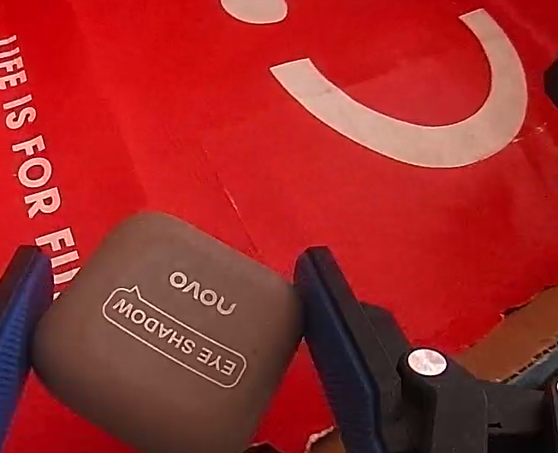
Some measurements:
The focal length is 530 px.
what is distance between the surface at <105, 107> and the surface at <441, 19>
Report lengths in centimeters. Answer in JSON. -> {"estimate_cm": 17.6}
Please compute the straight-line distance between the surface at <188, 438> and the surface at <310, 87>. Report lengths in centimeters. Answer in JSON. -> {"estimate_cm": 15.5}
Checking: how far is the surface at <90, 159> from my camera right now in centimeters? Answer in JSON. -> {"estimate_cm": 18.1}
Estimate depth: the surface at <479, 243>. Report lengths in centimeters. Answer in JSON. -> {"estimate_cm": 19.0}
